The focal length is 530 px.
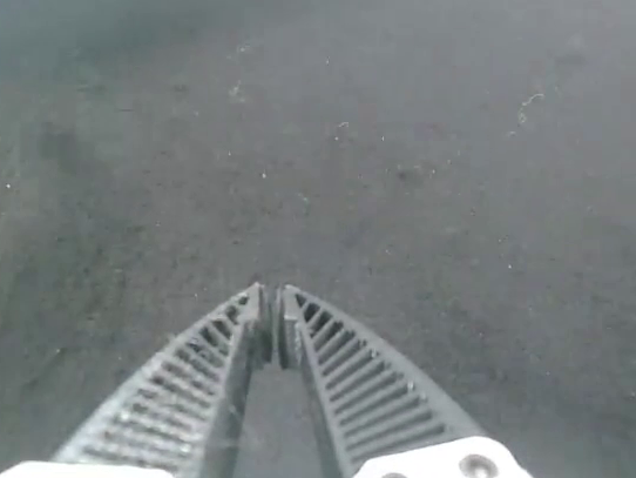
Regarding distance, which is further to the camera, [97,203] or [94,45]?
[94,45]

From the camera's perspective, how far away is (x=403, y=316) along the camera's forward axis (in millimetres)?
229

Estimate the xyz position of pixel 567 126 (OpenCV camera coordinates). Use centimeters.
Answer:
(13.6, -6.1, 29.1)

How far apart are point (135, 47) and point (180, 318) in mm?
189

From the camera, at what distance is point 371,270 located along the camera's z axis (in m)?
0.241

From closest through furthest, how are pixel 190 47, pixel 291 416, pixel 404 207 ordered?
pixel 291 416
pixel 404 207
pixel 190 47

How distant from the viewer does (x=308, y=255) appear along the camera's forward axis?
246mm

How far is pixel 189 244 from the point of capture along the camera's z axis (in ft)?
0.818

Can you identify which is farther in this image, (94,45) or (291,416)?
(94,45)

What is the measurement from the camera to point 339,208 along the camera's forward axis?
261 mm

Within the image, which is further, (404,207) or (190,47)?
(190,47)

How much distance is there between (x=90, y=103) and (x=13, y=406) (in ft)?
0.556

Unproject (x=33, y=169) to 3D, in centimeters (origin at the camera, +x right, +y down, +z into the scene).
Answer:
(-14.7, -3.6, 27.5)

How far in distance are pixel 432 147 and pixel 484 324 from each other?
0.102 meters

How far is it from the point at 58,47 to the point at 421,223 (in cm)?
24.8

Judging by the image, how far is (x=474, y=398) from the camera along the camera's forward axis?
21.1 centimetres

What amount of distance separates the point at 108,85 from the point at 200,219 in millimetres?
115

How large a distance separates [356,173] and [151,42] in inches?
6.35

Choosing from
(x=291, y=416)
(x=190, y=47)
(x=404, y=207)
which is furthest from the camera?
(x=190, y=47)

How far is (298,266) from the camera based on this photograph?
0.798 feet

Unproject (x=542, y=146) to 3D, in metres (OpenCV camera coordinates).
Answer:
(0.119, -0.049, 0.283)

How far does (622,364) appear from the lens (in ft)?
0.715

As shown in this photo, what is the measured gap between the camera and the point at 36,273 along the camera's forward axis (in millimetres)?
242
